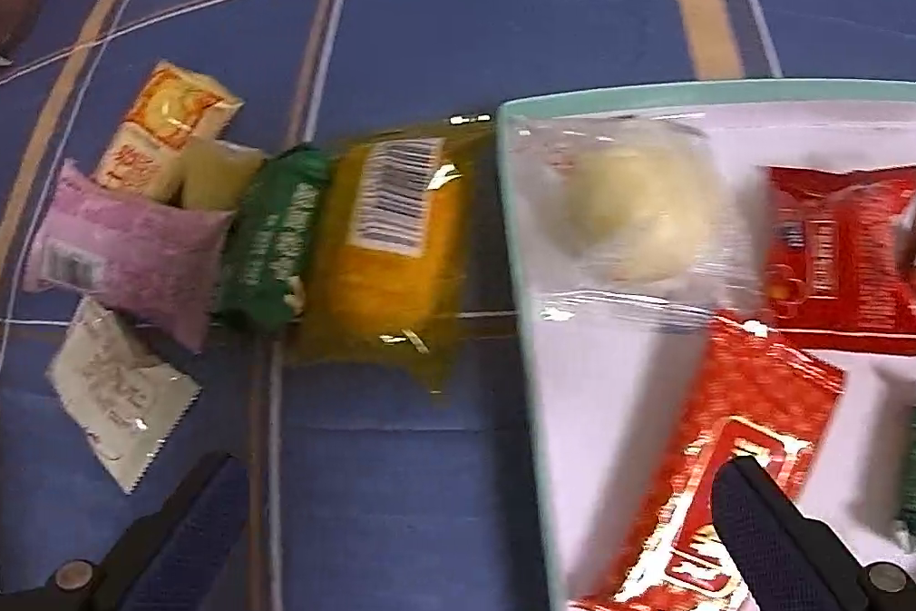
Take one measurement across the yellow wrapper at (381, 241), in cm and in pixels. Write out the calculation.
Physical size ≈ 5.5 cm
Edges: (317, 229), (466, 257)
Size in the image = √((466 - 317)² + (257 - 229)²) = 152 px
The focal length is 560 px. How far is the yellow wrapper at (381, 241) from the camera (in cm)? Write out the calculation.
Depth = focal length × physical size / size in the image = 560 × 5.5 / 152 = 20.3 cm
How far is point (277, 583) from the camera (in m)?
0.189
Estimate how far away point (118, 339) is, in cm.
21.5
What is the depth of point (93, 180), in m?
0.224
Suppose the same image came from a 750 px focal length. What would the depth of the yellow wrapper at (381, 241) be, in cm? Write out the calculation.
Depth = focal length × physical size / size in the image = 750 × 5.5 / 152 = 27.1 cm
